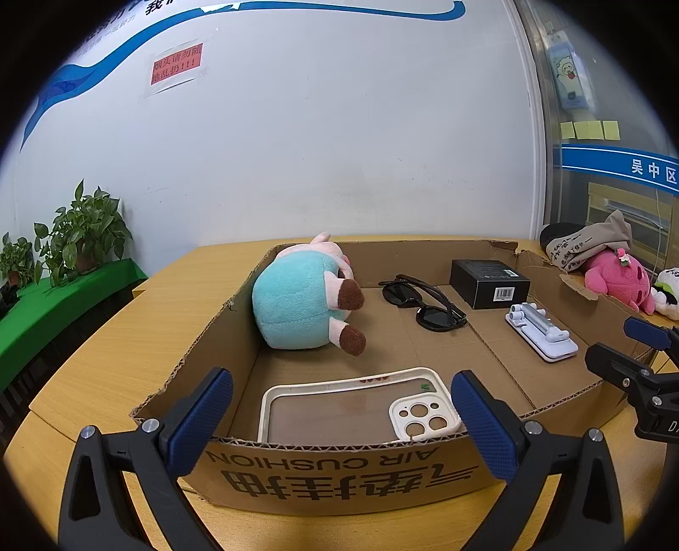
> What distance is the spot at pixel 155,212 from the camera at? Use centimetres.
It's about 70.0 cm away.
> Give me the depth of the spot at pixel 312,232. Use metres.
The camera is 0.784 m from the spot at pixel 312,232.
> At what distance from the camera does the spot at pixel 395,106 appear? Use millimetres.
It's about 622 mm away.
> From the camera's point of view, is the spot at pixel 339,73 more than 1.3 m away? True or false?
False
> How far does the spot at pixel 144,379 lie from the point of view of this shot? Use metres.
It's roughly 0.213 m from the lens.
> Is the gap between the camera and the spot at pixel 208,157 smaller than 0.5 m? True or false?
False
